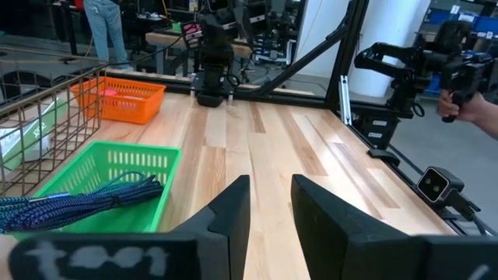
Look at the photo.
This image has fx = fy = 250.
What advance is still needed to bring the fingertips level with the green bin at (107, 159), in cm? ~19.8cm
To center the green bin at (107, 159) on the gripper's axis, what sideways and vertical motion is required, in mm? 195mm to the left; 75mm down
